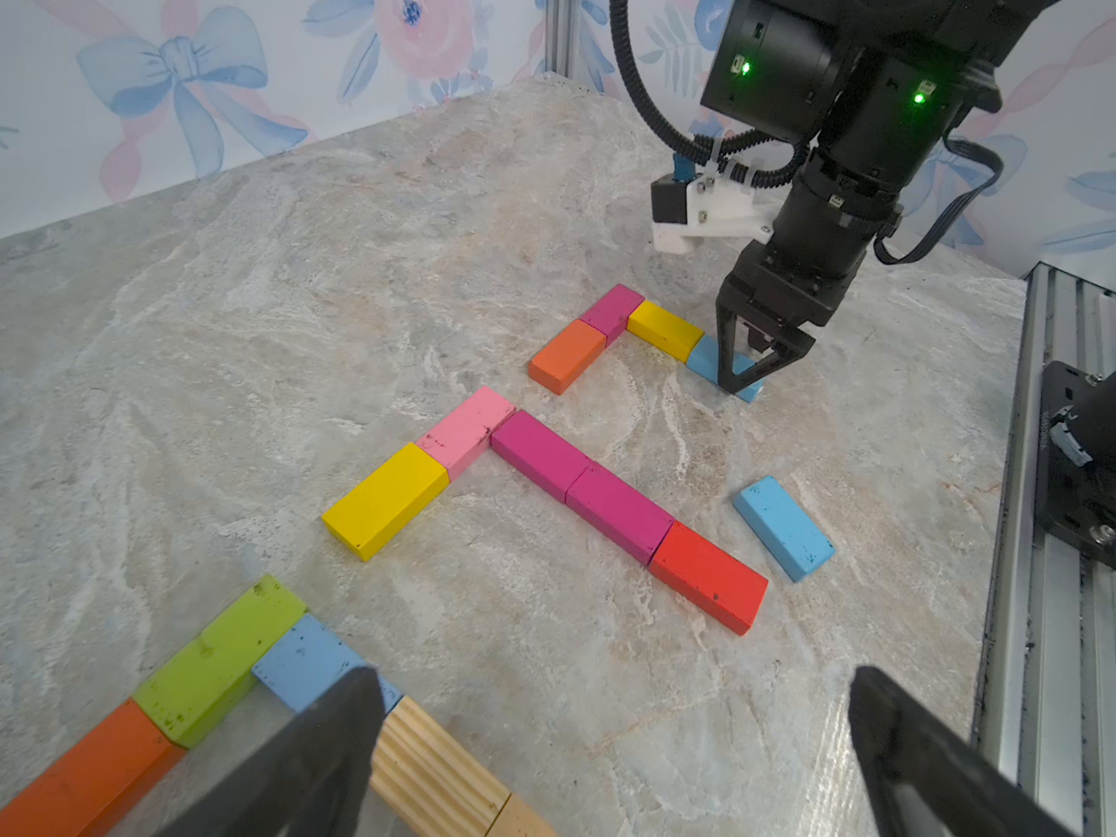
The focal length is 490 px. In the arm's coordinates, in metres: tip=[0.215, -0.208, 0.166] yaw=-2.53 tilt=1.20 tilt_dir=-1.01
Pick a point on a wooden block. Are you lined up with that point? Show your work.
Wooden block: pixel (105, 774)
Going straight down, the gripper lands at: (575, 790)
Offset right in the image: about -0.180 m
Offset up in the image: about 0.001 m
Image right, in the arm's axes = (cos(yaw), sin(yaw)) = (cos(-2.53), sin(-2.53)) = (-0.819, -0.574)
Image up, in the arm's axes = (-sin(yaw), cos(yaw)) = (0.574, -0.819)
Move = offset right * image right + offset up * image up = -0.180 * (-0.819, -0.574) + 0.001 * (0.574, -0.819) = (0.148, 0.103) m
New position = tip + move = (0.215, -0.208) + (0.148, 0.103) = (0.363, -0.105) m
Length of the move = sqrt(0.148^2 + 0.103^2) = 0.180 m
Lined up (within 0.02 m)? 0.180 >= 0.02, so no
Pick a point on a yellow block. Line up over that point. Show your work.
Yellow block: pixel (372, 513)
Going straight down, the gripper lands at: (575, 790)
Offset right in the image: about -0.115 m
Offset up in the image: about 0.110 m
Image right, in the arm's axes = (cos(yaw), sin(yaw)) = (cos(-2.53), sin(-2.53)) = (-0.819, -0.574)
Image up, in the arm's axes = (-sin(yaw), cos(yaw)) = (0.574, -0.819)
Move = offset right * image right + offset up * image up = -0.115 * (-0.819, -0.574) + 0.110 * (0.574, -0.819) = (0.157, -0.024) m
New position = tip + move = (0.215, -0.208) + (0.157, -0.024) = (0.372, -0.232) m
Length of the move = sqrt(0.157^2 + (-0.024)^2) = 0.159 m
Lined up before the move (within 0.02 m)? 0.159 >= 0.02, so no
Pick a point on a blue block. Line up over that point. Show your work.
Blue block: pixel (765, 504)
Going straight down, the gripper lands at: (575, 790)
Offset right in the image: about 0.110 m
Offset up in the image: about 0.133 m
Image right, in the arm's axes = (cos(yaw), sin(yaw)) = (cos(-2.53), sin(-2.53)) = (-0.819, -0.574)
Image up, in the arm's axes = (-sin(yaw), cos(yaw)) = (0.574, -0.819)
Move = offset right * image right + offset up * image up = 0.110 * (-0.819, -0.574) + 0.133 * (0.574, -0.819) = (-0.014, -0.172) m
New position = tip + move = (0.215, -0.208) + (-0.014, -0.172) = (0.201, -0.380) m
Length of the move = sqrt((-0.014)^2 + (-0.172)^2) = 0.173 m
Lined up before the move (within 0.02 m)? 0.173 >= 0.02, so no
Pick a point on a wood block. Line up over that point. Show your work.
Wood block: pixel (192, 693)
Going straight down, the gripper lands at: (575, 790)
Offset right in the image: about -0.162 m
Offset up in the image: about 0.028 m
Image right, in the arm's axes = (cos(yaw), sin(yaw)) = (cos(-2.53), sin(-2.53)) = (-0.819, -0.574)
Image up, in the arm's axes = (-sin(yaw), cos(yaw)) = (0.574, -0.819)
Move = offset right * image right + offset up * image up = -0.162 * (-0.819, -0.574) + 0.028 * (0.574, -0.819) = (0.149, 0.070) m
New position = tip + move = (0.215, -0.208) + (0.149, 0.070) = (0.364, -0.138) m
Length of the move = sqrt(0.149^2 + 0.070^2) = 0.165 m
Lined up before the move (within 0.02 m)? 0.165 >= 0.02, so no
